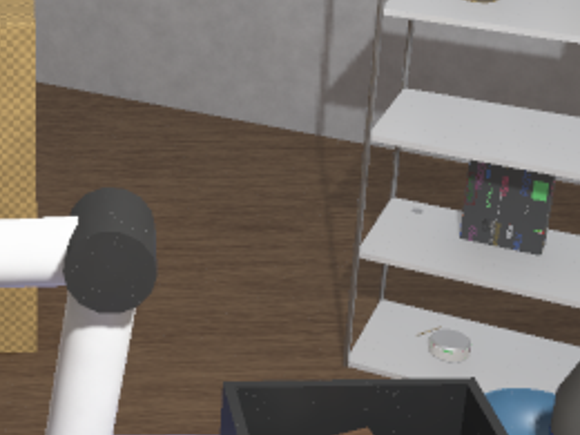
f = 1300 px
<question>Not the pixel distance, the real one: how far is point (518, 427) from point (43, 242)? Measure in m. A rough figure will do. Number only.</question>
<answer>0.7</answer>
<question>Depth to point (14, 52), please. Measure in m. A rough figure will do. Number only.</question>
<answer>2.5</answer>
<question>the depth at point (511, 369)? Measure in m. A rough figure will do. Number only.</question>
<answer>2.9</answer>
